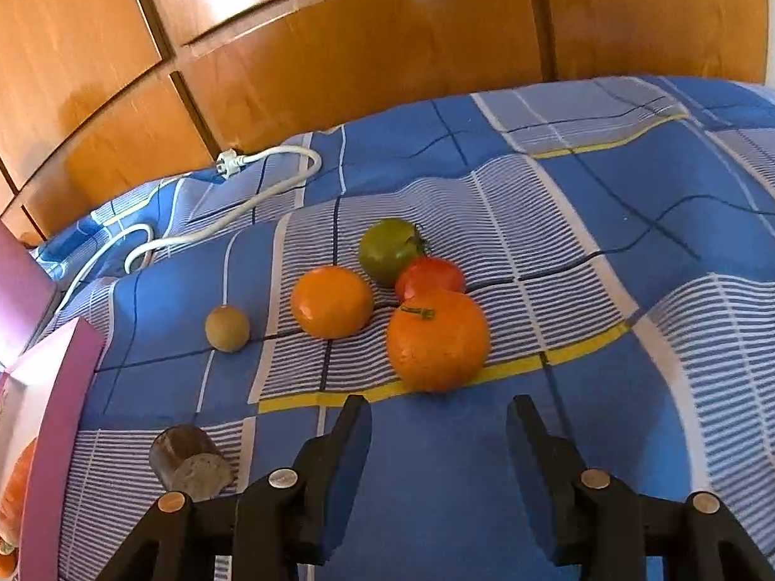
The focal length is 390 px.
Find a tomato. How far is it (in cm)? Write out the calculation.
Pixel: (430, 276)
Edges: (397, 282), (462, 272)
Span in pixels = sqrt((462 - 397)^2 + (282 - 272)^2) = 66 px
True span: about 2.9 cm
Depth = focal length * true span / span in pixels = 390 * 2.9 / 66 = 17.1 cm
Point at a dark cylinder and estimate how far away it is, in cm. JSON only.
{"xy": [192, 467], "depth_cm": 11.9}
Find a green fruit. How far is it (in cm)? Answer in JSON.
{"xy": [390, 250], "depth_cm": 18.2}
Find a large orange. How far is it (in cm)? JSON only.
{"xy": [437, 339], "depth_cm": 13.2}
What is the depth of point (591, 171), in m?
0.23
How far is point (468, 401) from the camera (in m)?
0.14
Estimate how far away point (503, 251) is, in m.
0.20
